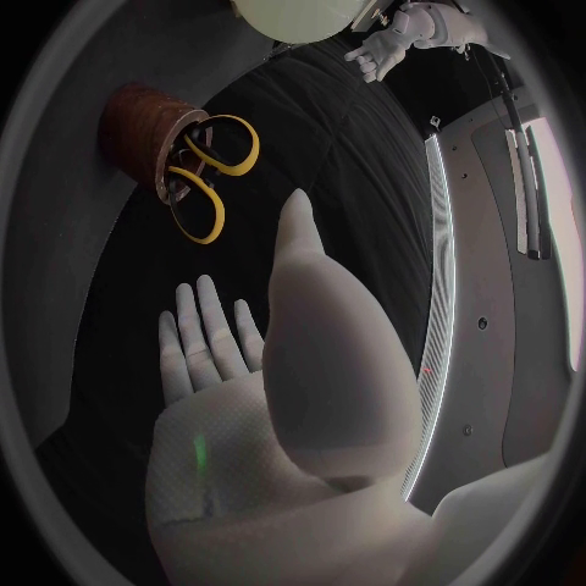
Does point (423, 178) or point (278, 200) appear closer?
point (278, 200)

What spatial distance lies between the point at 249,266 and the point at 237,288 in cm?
7.4

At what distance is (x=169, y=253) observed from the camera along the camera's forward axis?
0.440 m

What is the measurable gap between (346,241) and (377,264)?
262 mm

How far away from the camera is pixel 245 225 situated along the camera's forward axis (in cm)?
55.0

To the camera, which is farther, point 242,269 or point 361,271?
point 361,271

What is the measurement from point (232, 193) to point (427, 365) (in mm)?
1674

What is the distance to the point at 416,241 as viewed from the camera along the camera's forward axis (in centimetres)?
112.0

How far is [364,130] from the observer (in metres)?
0.936

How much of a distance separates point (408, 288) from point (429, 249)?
24.68 inches

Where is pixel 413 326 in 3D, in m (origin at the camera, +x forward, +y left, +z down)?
(1.024, -0.942, 0.208)

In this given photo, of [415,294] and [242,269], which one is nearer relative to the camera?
[242,269]

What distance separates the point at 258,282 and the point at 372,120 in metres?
1.513

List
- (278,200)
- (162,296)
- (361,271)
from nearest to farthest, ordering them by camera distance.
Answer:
(162,296) → (278,200) → (361,271)

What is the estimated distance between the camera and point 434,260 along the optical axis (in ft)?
3.978

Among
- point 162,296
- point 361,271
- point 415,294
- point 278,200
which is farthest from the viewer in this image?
point 415,294

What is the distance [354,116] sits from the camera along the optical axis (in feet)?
2.968

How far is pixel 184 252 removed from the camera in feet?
1.517

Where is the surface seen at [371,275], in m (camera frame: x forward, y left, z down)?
(0.828, -0.454, -0.074)

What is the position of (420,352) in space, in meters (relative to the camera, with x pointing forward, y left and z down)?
(1.074, -1.098, 0.400)

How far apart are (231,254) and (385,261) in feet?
2.822

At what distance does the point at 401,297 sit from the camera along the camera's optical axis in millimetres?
957

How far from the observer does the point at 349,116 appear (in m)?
0.877
